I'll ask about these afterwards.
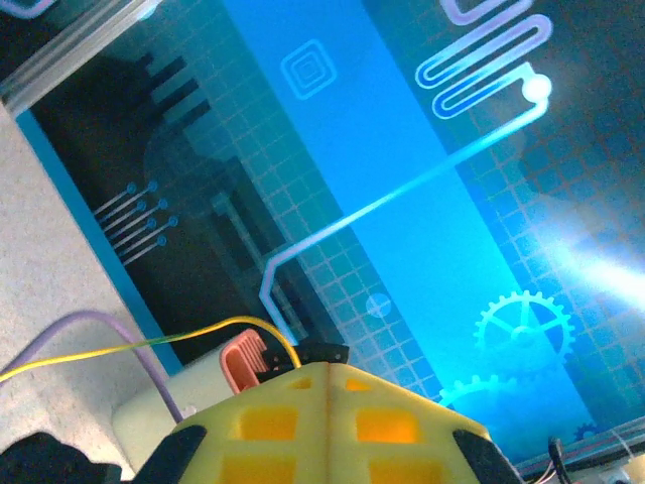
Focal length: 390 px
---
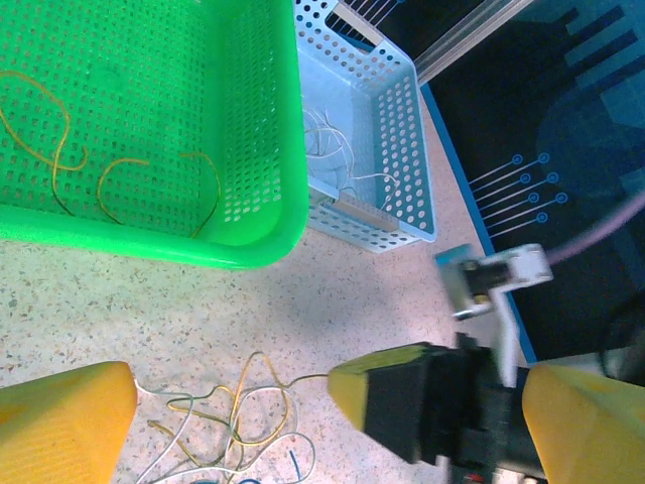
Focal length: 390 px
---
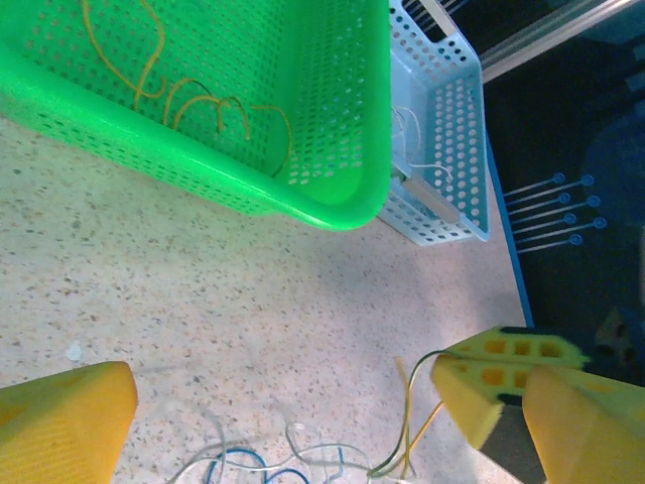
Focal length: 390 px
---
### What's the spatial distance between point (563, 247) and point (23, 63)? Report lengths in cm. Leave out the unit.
74.1

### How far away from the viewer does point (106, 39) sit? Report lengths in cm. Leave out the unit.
25.5

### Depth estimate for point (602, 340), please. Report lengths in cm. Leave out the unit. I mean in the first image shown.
61.6

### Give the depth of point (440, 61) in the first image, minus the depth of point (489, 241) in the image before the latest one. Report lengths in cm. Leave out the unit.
-12.1

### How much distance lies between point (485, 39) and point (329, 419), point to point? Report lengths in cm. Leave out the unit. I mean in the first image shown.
65.9

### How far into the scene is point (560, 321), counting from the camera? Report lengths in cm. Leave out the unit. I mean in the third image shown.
66.1

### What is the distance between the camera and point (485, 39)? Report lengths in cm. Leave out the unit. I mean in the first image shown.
58.0

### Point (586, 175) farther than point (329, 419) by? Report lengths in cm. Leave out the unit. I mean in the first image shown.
51.9

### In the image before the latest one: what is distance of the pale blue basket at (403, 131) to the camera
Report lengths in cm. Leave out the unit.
52.4

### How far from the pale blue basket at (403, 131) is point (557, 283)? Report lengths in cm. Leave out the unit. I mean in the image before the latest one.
37.9

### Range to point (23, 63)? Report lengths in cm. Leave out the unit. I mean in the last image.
13.7

